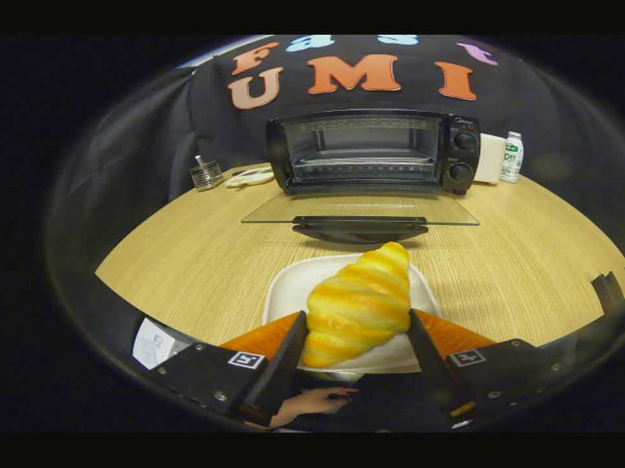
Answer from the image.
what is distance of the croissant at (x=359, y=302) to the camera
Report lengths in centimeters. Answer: 11.5 cm
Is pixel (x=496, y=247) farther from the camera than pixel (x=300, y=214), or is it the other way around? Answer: pixel (x=300, y=214)
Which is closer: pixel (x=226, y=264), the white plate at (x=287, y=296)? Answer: the white plate at (x=287, y=296)
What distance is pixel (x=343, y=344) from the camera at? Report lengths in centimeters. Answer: 11.0 cm
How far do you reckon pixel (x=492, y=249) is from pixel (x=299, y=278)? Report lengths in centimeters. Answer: 23.0 cm
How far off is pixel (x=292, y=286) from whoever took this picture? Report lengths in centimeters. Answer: 19.9 cm
